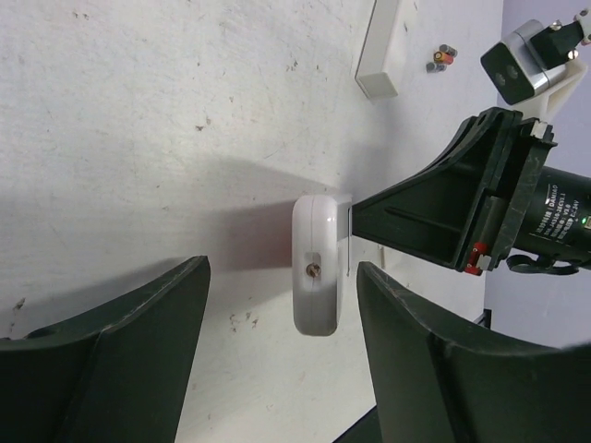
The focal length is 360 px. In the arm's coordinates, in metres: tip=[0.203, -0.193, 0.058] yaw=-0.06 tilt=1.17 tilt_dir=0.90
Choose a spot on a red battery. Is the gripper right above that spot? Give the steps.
Red battery: at (440, 57)
Spot straight below the gripper: (281, 267)
Gap right in the image ≈ 0.311 m
Gap up in the image ≈ 0.199 m
Image right, in the arm's axes = (cos(yaw), sin(yaw)) = (cos(-0.06), sin(-0.06)) = (0.998, -0.060)
Image up, in the arm's axes = (-sin(yaw), cos(yaw)) = (0.060, 0.998)
Move = gap right · image right + gap up · image up = 0.311 · (0.998, -0.060) + 0.199 · (0.060, 0.998) = (0.322, 0.180) m
New position = tip + move = (0.203, -0.193) + (0.322, 0.180) = (0.525, -0.013) m
Distance to move = √(0.322² + 0.180²) = 0.369 m
Lined up (within 0.02 m)? 0.369 ≥ 0.02, so no
